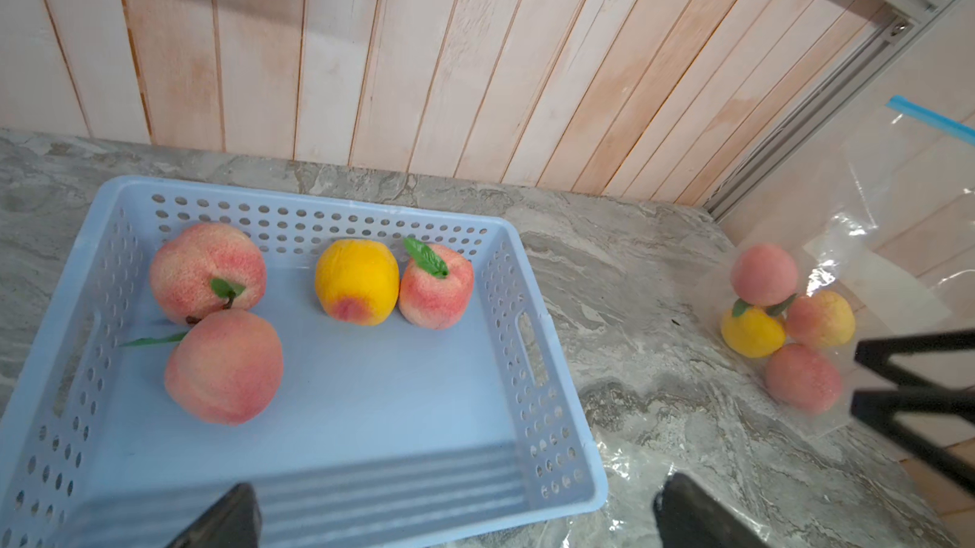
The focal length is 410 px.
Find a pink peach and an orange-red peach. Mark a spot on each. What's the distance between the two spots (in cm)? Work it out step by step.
Pink peach: pixel (432, 298), depth: about 36.0 cm
Orange-red peach: pixel (222, 371), depth: about 25.8 cm
Difference across the image: about 13.0 cm
Depth difference = 36.0 - 25.8 = 10.2 cm
Straight-line distance = sqrt(difference across the image^2 + depth difference^2) = sqrt(13.0^2 + 10.2^2) = 16.5 cm
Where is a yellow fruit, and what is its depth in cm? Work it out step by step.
Position in the image: (356, 280)
Edges: (315, 278), (398, 285)
Size in pixels = sqrt((398 - 315)^2 + (285 - 278)^2) = 83 px
Physical size: about 7.0 cm
Distance from the camera = focal length * physical size / size in pixels = 410 * 7.0 / 83 = 34.6 cm
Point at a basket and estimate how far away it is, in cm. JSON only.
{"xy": [420, 437], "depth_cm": 34.1}
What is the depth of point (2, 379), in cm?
27.1
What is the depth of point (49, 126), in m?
0.39
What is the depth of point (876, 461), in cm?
52.8
